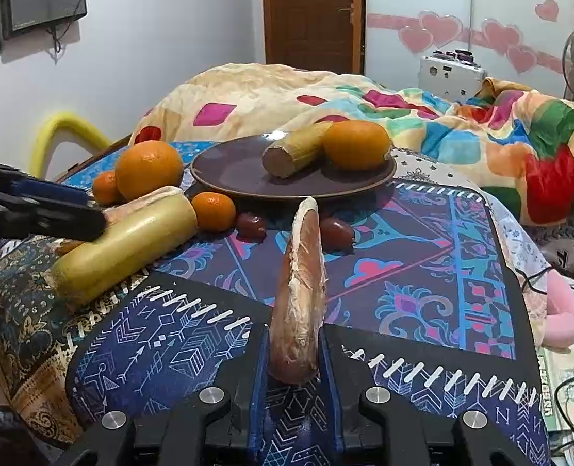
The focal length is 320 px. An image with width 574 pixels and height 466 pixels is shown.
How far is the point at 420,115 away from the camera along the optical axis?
25.62 inches

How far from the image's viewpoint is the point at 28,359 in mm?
132

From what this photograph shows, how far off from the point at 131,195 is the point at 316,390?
0.752ft

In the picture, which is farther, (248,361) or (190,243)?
(190,243)

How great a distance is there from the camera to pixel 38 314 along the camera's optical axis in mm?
156

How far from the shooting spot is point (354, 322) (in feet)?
0.517

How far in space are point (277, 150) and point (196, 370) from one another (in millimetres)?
200

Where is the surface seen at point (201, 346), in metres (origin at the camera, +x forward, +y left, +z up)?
(0.144, 0.042, -0.054)

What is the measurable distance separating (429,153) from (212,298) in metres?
0.511

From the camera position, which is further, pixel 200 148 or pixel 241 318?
pixel 200 148

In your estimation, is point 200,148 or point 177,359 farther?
point 200,148

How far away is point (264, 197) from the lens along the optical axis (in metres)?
0.225

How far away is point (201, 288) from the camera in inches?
7.05

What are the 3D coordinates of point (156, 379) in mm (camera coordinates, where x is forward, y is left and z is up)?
(127, 61, -66)

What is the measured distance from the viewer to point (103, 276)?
0.547ft

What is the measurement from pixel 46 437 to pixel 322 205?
0.254 metres

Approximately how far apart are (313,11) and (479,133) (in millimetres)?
2346

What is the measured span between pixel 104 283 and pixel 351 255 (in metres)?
0.157

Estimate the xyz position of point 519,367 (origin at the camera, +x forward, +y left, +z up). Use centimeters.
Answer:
(12.2, -12.1, -6.7)

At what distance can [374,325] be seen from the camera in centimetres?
15.6

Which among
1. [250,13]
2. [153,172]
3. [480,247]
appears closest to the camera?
[480,247]

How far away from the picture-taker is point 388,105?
35.10 inches

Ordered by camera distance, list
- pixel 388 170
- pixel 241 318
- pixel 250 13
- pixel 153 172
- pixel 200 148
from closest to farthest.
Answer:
1. pixel 241 318
2. pixel 153 172
3. pixel 388 170
4. pixel 200 148
5. pixel 250 13
